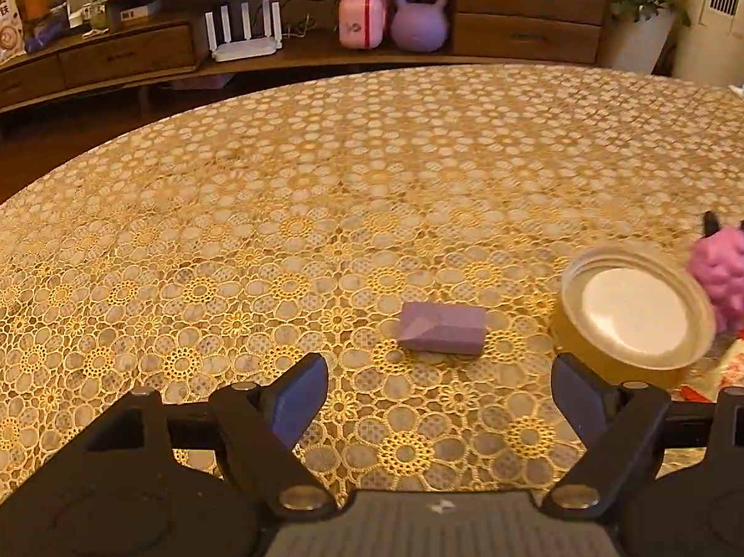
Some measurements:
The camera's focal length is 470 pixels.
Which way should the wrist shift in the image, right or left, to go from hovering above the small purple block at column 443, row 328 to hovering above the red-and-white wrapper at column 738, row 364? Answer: right
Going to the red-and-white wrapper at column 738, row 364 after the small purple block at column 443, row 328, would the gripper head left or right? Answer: right
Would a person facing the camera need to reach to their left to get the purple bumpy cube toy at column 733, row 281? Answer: yes
